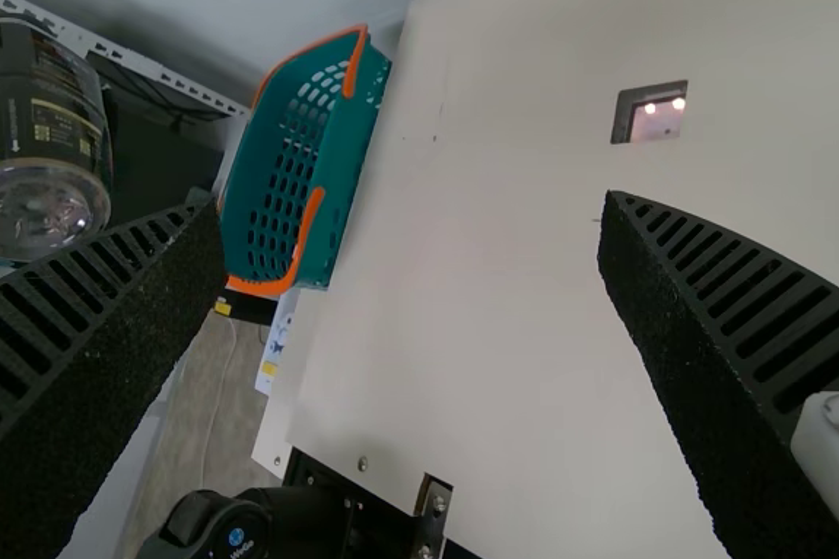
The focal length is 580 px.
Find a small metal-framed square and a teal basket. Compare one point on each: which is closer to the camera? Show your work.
Small metal-framed square: pixel (648, 113), depth ≈ 47.6 cm
Teal basket: pixel (292, 183), depth ≈ 93.7 cm
Compare the depths: 47.6 < 93.7
Answer: small metal-framed square
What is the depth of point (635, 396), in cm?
40.9
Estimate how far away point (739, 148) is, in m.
0.41
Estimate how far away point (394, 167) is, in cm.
70.7
